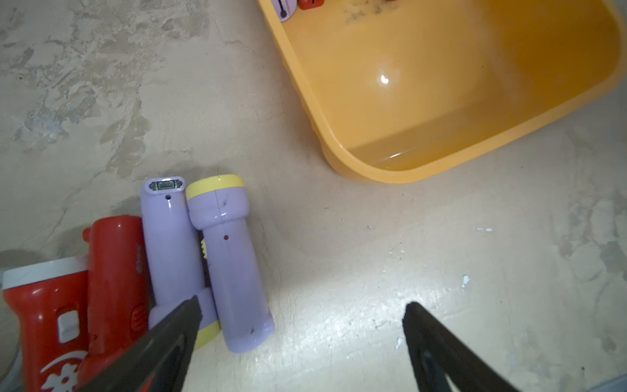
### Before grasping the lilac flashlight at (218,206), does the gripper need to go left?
Yes.

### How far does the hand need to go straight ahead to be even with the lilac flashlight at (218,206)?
Approx. 7.3 centimetres.

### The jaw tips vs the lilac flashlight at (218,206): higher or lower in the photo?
Lower.

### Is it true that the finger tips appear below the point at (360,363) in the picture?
No.

